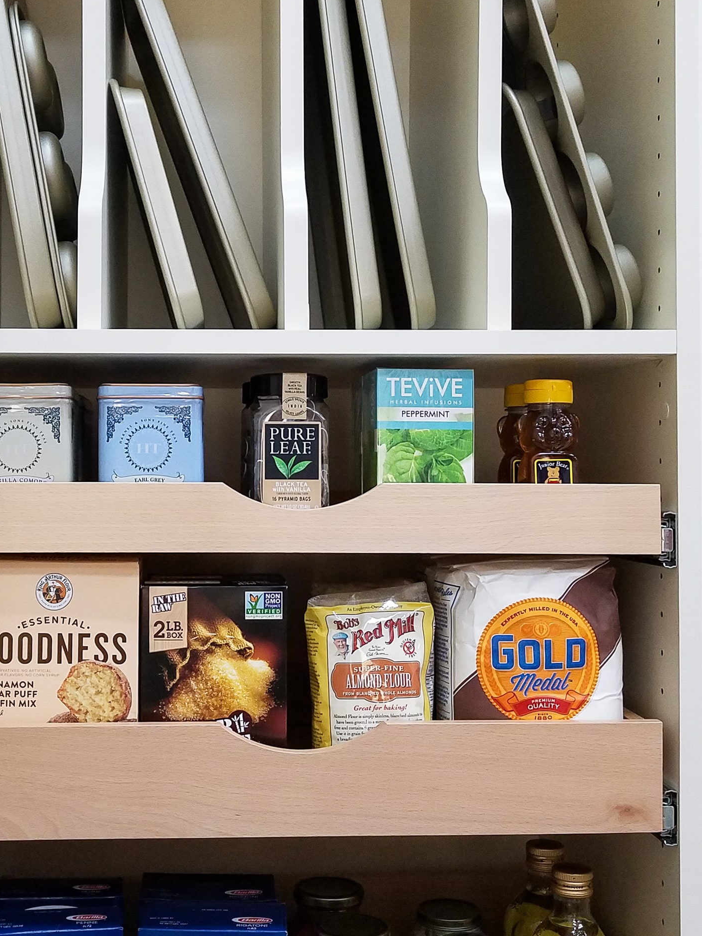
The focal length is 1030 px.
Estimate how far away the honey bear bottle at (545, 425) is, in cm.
98.1
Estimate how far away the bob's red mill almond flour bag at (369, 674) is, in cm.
92.2
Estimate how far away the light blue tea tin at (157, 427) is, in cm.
93.6
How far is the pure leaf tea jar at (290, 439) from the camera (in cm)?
95.0
